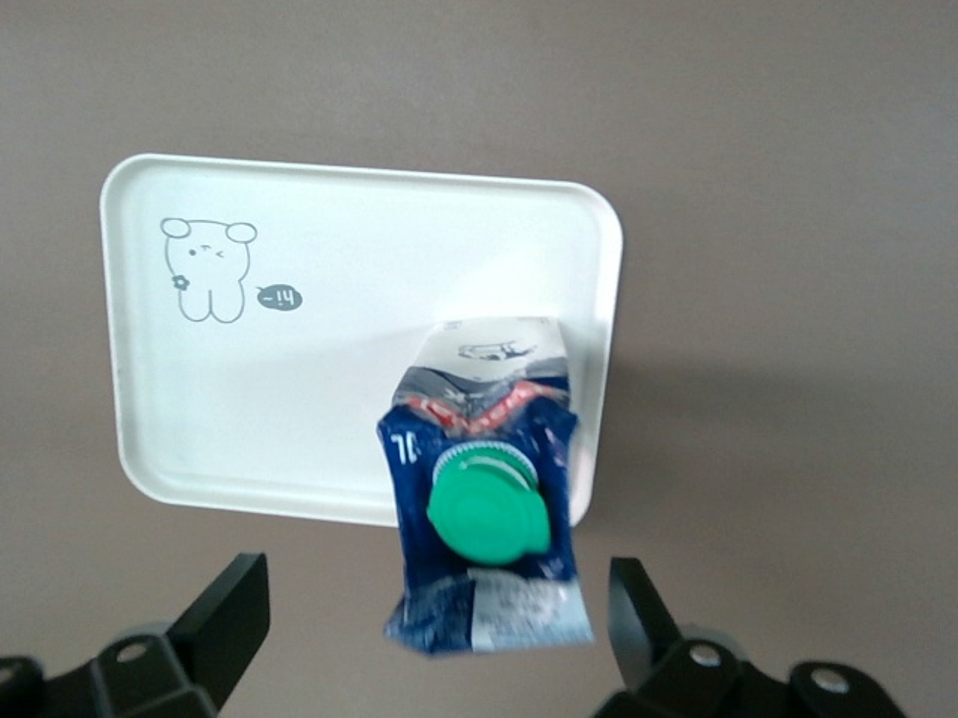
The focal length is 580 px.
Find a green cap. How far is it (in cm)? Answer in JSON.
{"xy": [487, 512], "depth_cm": 17.2}
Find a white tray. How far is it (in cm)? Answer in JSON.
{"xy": [250, 404], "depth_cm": 37.6}
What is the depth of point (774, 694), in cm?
10.0
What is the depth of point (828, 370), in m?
0.35
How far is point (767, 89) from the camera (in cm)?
31.8
